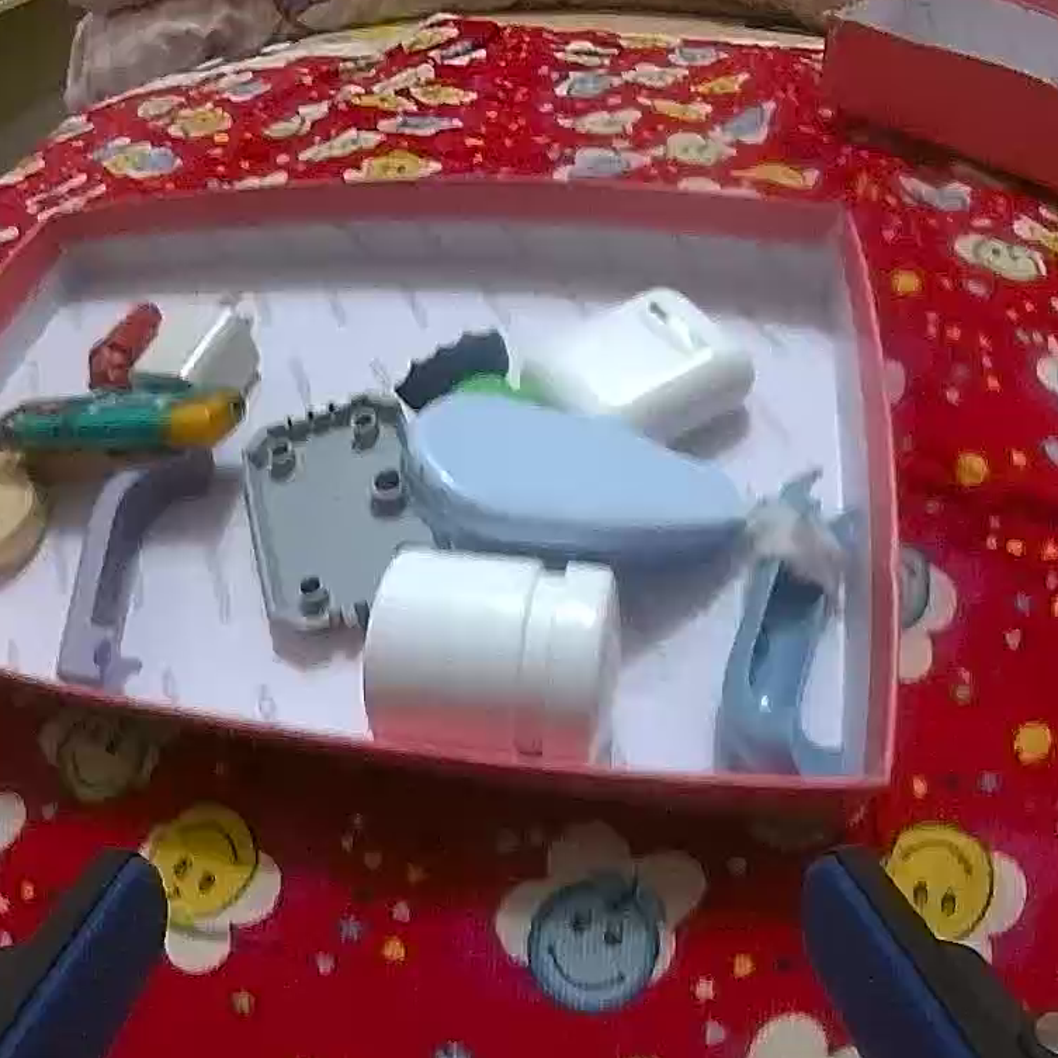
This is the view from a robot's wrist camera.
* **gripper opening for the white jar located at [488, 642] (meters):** 0.044
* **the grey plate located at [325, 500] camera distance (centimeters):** 21.4
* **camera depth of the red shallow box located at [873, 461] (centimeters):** 18.2
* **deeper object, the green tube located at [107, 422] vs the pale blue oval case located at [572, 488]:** green tube
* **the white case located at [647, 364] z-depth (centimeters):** 20.4
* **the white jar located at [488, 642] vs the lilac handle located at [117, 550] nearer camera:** white jar
